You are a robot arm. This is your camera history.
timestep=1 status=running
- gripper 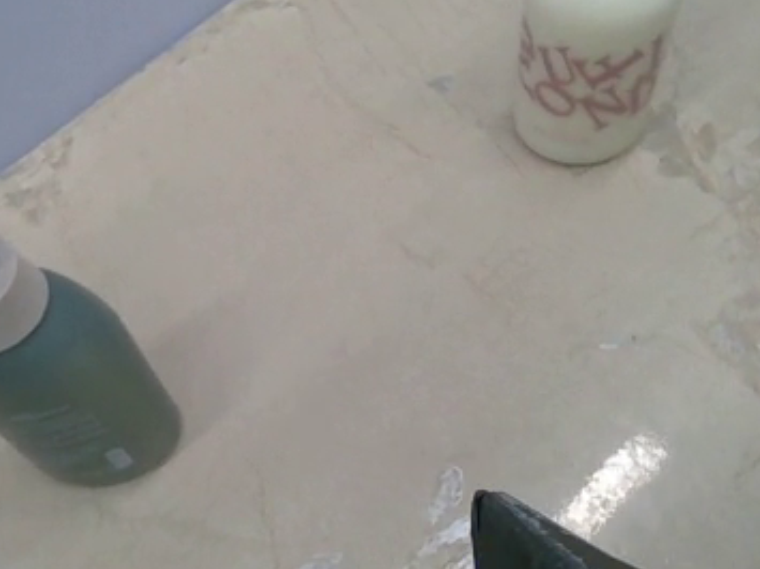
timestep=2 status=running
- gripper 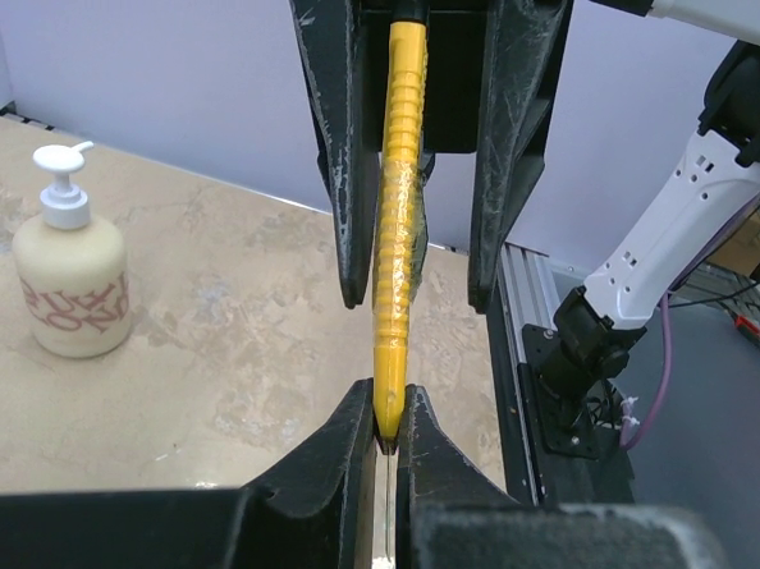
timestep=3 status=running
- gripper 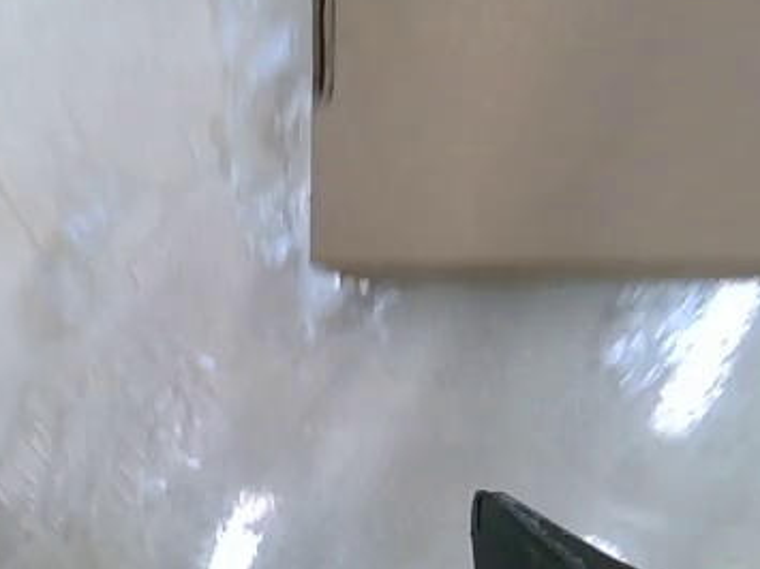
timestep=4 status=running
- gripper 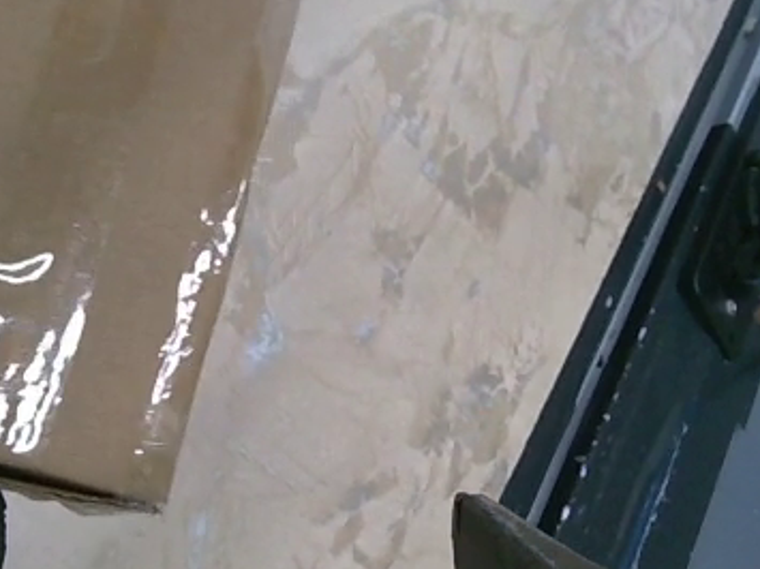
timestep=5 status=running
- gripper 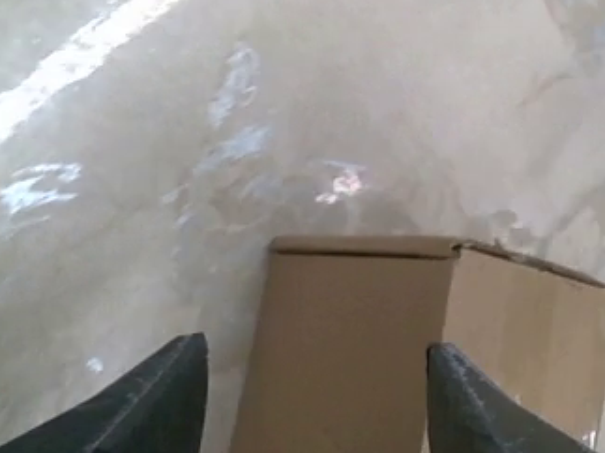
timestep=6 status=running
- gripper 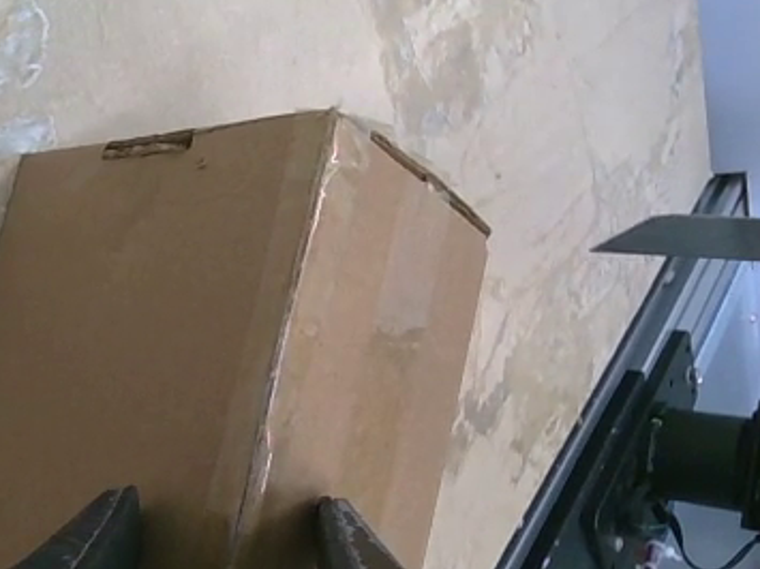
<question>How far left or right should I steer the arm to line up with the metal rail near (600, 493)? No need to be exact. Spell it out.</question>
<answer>Right by twenty-two centimetres</answer>
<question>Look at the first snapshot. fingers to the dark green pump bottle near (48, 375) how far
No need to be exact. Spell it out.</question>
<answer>Twenty-two centimetres</answer>
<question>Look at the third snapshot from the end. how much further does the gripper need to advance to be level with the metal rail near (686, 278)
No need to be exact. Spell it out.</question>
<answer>Twenty-six centimetres</answer>
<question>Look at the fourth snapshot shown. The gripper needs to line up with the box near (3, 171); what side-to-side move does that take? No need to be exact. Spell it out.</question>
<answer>Left by three centimetres</answer>
